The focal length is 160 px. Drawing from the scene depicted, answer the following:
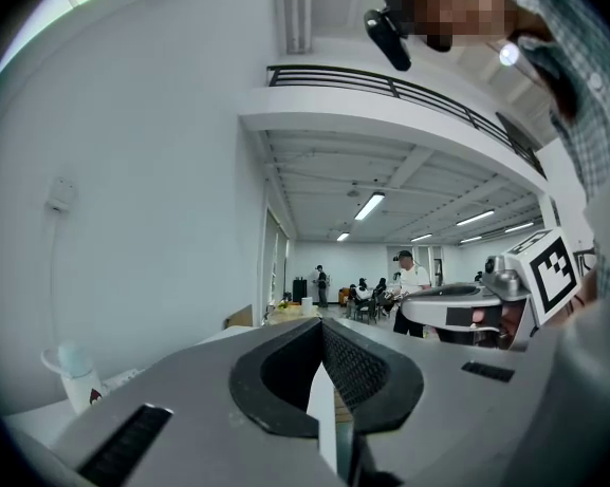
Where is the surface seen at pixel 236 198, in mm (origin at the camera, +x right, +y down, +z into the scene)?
(-624, -409, 1367)

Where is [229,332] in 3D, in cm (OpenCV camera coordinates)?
(-42.3, 49.4, 79.0)

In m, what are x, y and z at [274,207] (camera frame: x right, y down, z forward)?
(-0.621, -0.724, 3.160)

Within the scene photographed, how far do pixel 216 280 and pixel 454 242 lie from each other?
583.5 centimetres

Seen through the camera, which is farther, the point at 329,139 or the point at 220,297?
the point at 329,139

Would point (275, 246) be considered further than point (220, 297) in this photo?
Yes

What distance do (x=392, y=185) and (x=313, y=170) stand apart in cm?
134.2

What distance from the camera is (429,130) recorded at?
1.080 meters

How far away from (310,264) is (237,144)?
375.5 centimetres

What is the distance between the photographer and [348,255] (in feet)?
15.025

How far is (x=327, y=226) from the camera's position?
470.9cm

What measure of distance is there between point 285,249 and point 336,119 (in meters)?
3.685

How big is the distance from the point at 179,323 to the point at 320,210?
3509 millimetres

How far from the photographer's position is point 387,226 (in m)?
4.188

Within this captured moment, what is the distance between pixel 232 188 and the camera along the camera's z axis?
1.265 meters

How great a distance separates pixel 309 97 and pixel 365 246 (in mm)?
4137

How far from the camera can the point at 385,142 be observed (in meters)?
1.610

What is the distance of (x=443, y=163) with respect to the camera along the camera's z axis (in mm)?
1734

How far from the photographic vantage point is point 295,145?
5.979 ft

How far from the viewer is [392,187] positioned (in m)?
2.374

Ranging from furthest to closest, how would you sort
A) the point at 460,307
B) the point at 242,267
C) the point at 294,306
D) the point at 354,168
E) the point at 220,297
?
the point at 294,306 > the point at 354,168 > the point at 242,267 > the point at 220,297 > the point at 460,307

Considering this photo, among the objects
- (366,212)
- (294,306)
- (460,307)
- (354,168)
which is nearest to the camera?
(460,307)
